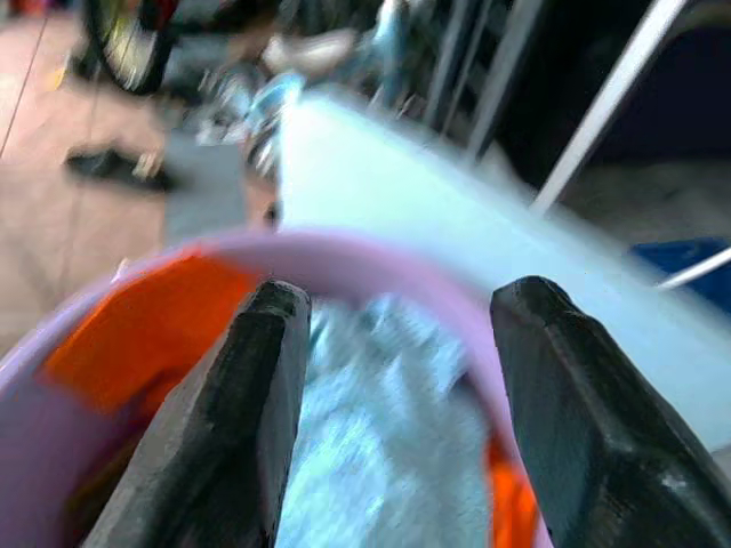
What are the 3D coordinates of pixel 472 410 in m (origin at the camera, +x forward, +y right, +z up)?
(0.308, 0.071, -0.095)

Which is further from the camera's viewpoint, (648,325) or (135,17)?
(135,17)

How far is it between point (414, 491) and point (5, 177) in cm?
123.1

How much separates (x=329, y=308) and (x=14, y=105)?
1.332m

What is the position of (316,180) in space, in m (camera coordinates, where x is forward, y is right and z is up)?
(0.367, -0.039, 0.069)

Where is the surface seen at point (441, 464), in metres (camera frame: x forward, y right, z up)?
(0.274, 0.045, -0.116)

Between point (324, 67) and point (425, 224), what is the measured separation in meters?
0.898

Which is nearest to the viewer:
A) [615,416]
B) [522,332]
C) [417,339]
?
[615,416]

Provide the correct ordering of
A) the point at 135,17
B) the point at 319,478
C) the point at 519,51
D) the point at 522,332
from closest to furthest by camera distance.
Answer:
1. the point at 522,332
2. the point at 319,478
3. the point at 519,51
4. the point at 135,17

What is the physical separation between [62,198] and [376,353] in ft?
3.403

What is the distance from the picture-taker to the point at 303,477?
0.260 meters

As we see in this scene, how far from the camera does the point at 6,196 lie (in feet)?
3.404

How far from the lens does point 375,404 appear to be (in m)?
0.286

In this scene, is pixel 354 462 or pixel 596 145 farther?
pixel 596 145

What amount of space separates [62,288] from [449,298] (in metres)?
0.913

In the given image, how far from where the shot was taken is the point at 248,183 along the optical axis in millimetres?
1140

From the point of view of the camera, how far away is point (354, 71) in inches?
45.04

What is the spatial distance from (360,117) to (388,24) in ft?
2.996

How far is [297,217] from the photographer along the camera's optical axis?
401 mm

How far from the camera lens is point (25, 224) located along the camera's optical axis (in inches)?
39.49

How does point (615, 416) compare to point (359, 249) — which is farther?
point (359, 249)

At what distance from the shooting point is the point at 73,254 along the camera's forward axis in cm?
97.4

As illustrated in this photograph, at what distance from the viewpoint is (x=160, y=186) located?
1074 millimetres
